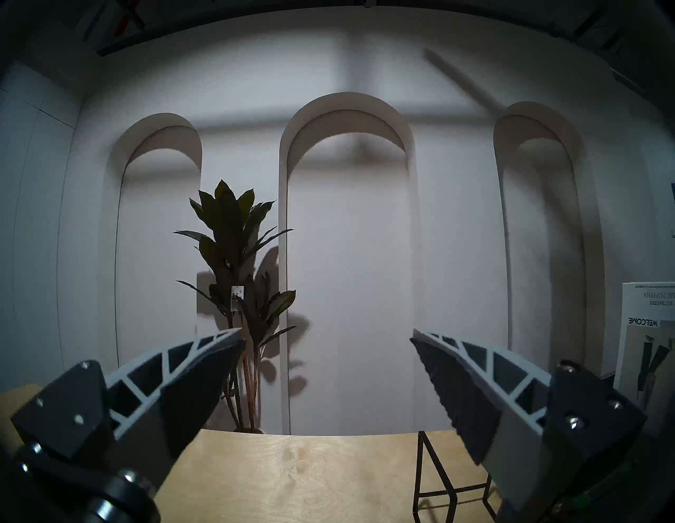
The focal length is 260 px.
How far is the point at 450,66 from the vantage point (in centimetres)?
148.8

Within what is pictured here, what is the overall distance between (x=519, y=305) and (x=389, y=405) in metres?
1.062

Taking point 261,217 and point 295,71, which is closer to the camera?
point 261,217

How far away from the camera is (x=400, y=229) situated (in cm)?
160.6

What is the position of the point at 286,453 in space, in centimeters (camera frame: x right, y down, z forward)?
(-8.7, 36.3, 43.9)

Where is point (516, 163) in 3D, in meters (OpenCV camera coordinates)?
(1.271, -0.672, 1.615)

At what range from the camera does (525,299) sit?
154.8cm

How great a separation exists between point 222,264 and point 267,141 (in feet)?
2.595

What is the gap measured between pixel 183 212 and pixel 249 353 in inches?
41.28

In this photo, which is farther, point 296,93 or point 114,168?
point 114,168

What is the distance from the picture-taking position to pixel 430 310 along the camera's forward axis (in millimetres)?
1388

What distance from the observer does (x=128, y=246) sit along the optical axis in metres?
1.676

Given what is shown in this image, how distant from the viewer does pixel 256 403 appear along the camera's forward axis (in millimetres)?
1385

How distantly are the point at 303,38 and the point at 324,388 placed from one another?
2.328 meters

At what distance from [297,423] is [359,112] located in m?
2.103

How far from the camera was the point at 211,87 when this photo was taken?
1536mm

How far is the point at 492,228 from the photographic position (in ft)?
4.600

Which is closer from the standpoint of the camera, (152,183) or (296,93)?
(296,93)

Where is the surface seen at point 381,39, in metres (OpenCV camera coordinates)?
(0.327, -1.486, 1.520)

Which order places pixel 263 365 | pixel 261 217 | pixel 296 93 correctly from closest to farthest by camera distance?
pixel 261 217 → pixel 263 365 → pixel 296 93

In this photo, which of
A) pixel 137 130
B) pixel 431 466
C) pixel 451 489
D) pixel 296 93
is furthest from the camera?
pixel 137 130

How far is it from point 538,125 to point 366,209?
1.488m

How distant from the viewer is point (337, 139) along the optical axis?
1.674 meters
